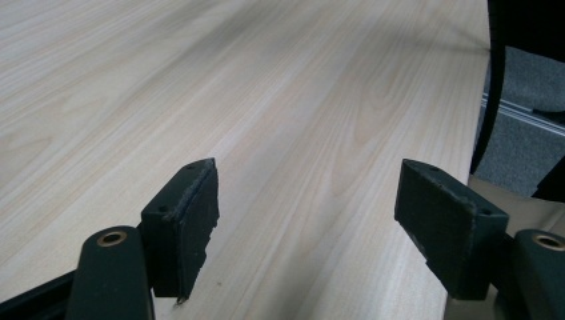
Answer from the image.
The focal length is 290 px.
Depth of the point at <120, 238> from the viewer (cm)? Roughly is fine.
7 centimetres.
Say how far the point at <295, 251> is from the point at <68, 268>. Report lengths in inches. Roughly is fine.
4 inches.
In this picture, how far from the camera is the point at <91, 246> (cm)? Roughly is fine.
6 centimetres.
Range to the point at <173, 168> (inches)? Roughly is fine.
7 inches.
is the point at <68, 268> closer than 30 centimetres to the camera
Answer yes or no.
Yes.
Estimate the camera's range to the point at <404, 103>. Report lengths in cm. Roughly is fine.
21 centimetres.
